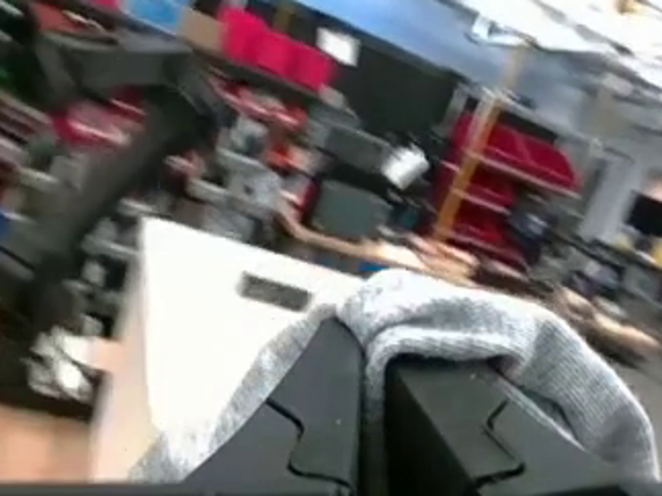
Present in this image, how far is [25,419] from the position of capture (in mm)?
610

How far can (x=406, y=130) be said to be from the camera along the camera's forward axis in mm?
4621

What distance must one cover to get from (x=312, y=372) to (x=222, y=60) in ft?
7.468

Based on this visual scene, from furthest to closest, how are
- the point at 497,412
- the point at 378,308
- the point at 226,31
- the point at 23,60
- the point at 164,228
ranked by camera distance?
the point at 226,31 > the point at 164,228 > the point at 23,60 > the point at 378,308 > the point at 497,412

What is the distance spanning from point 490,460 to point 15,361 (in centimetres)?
64.6

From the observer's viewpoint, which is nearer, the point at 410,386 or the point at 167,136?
the point at 410,386

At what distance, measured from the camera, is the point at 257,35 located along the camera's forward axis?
223.4 cm

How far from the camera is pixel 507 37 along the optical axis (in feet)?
15.523

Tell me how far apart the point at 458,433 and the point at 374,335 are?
2.8 cm

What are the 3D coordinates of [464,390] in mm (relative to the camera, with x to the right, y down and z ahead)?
(15, 17, 78)

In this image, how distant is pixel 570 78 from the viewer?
4.833 meters

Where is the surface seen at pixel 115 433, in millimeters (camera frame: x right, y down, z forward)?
(-155, 133, 468)

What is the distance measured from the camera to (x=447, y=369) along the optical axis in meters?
0.085

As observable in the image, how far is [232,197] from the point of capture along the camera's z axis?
232.1 centimetres

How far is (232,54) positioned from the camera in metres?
2.229

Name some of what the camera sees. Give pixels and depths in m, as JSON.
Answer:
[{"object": "grey cloth", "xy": [486, 337], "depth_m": 0.093}]

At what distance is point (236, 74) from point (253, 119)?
16.5cm

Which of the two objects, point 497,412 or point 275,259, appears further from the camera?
point 275,259
